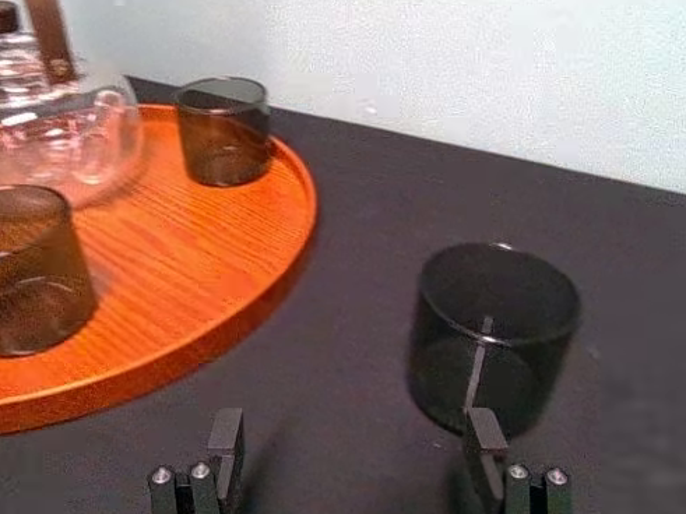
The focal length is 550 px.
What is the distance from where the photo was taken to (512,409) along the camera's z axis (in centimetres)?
22.1

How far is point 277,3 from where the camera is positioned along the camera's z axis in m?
0.492

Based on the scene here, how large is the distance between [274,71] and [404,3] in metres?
0.146

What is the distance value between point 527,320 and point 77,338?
0.719 ft

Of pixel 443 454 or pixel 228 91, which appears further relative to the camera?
pixel 228 91

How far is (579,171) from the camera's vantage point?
435mm

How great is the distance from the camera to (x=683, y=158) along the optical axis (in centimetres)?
41.0

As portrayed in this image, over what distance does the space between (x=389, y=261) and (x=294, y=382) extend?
108 mm

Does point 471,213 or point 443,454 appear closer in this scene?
point 443,454

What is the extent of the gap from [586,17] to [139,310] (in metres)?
0.360

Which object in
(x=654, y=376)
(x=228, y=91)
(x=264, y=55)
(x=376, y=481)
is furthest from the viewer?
(x=264, y=55)

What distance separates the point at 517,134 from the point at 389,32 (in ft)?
0.448

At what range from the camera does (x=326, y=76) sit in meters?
0.506

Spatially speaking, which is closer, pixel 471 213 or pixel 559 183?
pixel 471 213

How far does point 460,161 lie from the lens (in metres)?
0.446

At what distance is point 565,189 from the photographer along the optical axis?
411mm

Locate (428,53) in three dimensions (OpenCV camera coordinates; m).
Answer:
(0.070, -0.168, 0.455)

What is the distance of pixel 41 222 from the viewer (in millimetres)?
282

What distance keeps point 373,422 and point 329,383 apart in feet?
0.096

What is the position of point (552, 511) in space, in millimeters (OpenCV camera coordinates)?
(55, 67, 143)

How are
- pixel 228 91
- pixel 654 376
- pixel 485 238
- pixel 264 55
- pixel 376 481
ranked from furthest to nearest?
pixel 264 55 > pixel 228 91 > pixel 485 238 > pixel 654 376 > pixel 376 481

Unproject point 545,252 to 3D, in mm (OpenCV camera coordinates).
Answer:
(127, -3, 346)

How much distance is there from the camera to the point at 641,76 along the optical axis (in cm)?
39.5
